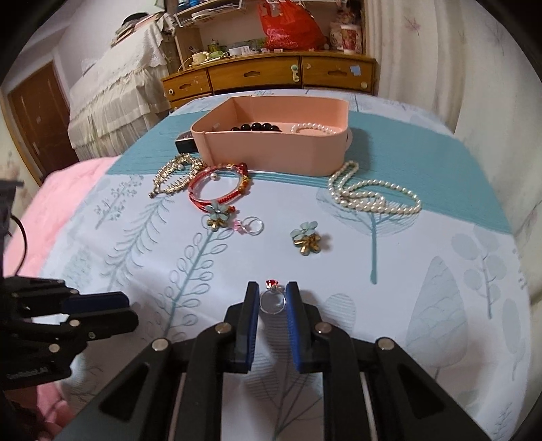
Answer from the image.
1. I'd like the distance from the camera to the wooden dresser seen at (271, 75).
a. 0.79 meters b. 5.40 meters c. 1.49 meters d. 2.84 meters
a
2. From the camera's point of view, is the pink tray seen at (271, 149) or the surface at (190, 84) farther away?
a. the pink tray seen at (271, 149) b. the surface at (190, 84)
b
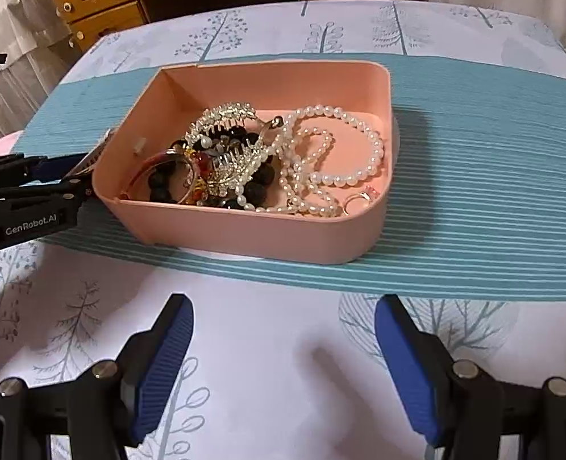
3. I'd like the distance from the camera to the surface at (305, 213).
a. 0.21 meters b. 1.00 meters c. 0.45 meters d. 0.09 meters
a
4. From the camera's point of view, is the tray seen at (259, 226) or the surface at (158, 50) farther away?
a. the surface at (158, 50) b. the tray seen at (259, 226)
a
